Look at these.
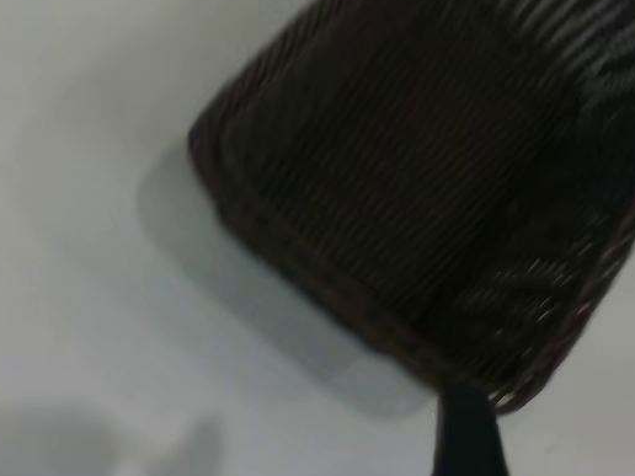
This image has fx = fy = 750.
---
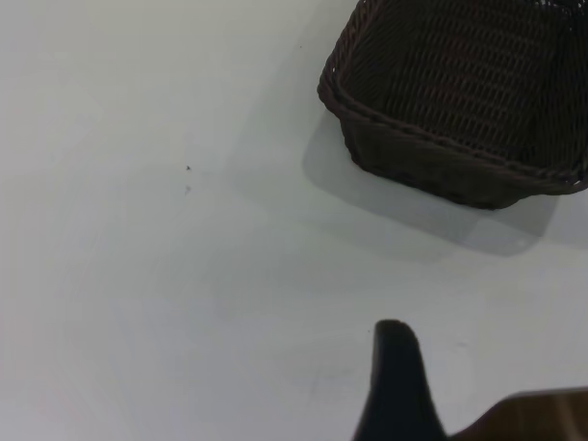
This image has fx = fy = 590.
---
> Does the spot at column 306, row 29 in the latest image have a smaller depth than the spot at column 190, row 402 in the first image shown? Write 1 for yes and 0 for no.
0
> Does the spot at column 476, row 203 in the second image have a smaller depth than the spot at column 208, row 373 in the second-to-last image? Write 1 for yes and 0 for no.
0
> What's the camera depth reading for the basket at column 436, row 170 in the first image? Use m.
0.454 m
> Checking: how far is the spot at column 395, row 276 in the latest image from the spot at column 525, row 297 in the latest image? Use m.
0.096 m
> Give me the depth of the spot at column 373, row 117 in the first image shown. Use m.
0.449 m
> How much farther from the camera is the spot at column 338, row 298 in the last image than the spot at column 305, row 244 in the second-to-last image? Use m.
0.114 m
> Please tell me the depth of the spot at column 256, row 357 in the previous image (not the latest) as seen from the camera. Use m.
0.398 m
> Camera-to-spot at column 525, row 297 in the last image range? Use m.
0.435 m
